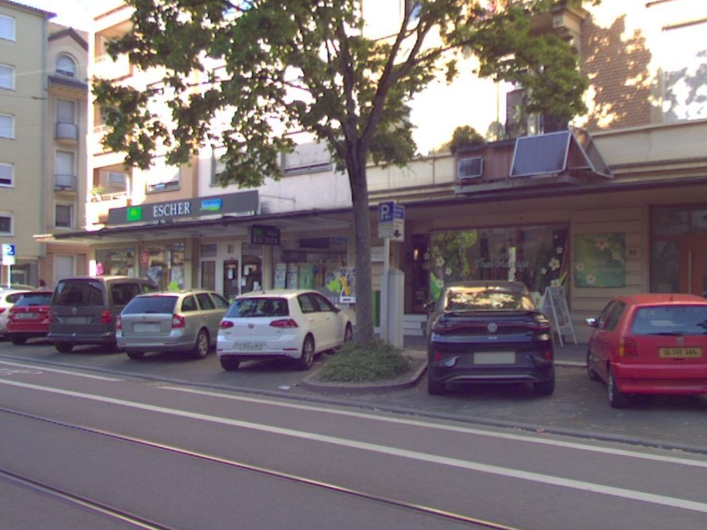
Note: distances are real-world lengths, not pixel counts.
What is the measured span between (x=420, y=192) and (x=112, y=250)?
15442mm

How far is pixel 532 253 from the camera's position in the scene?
19.7 meters

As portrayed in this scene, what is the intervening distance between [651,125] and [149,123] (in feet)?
35.1

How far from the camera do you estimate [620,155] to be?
17.2 meters

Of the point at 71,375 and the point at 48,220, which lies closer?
the point at 71,375

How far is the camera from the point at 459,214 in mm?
19741

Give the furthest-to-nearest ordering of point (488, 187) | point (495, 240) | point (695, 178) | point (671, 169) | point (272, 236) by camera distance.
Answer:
1. point (272, 236)
2. point (495, 240)
3. point (488, 187)
4. point (671, 169)
5. point (695, 178)

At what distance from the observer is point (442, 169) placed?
20.4 meters

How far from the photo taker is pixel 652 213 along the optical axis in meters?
17.1

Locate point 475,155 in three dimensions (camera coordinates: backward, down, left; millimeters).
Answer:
(-18464, -2590, -2975)

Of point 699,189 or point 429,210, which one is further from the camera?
point 429,210

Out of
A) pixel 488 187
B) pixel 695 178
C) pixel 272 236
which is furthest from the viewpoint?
pixel 272 236

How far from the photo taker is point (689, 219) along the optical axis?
54.0ft

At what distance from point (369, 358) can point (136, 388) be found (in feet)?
12.6

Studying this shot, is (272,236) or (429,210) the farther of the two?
(272,236)

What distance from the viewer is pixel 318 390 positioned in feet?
38.0

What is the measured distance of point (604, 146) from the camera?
17481mm

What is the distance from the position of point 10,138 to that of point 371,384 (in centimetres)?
3931

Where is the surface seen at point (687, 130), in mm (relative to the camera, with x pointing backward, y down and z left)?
(-16228, -2815, -7174)

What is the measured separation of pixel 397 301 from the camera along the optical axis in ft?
51.2

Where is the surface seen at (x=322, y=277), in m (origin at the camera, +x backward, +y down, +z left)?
(-24.00, 0.40, 0.96)

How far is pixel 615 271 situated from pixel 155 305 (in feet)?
33.6

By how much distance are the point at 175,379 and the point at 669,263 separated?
36.0 feet
